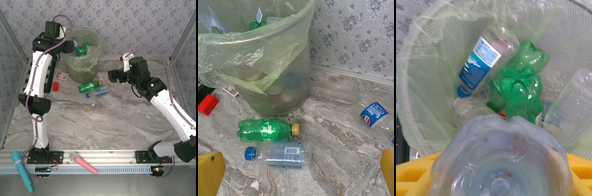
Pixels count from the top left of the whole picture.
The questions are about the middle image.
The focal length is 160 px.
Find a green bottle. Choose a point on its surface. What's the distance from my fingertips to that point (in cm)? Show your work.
Where the fingertips would meet: pixel (302, 158), depth ≈ 9.3 cm
Green bottle: pixel (265, 130), depth ≈ 39.5 cm
Forward = object depth - fingertip depth = 39.5 - 9.3 = 30.2 cm
Right of the fingertips ≈ -8.8 cm
Down from the fingertips ≈ 4.3 cm
Total distance = √(forward² + right² + down²) = √(30.2² + (-8.8)² + 4.3²) = 31.7 cm
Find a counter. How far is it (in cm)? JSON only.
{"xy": [337, 139], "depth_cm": 42.4}
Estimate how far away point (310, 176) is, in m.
0.38
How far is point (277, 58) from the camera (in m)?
0.27
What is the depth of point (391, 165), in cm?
8.4
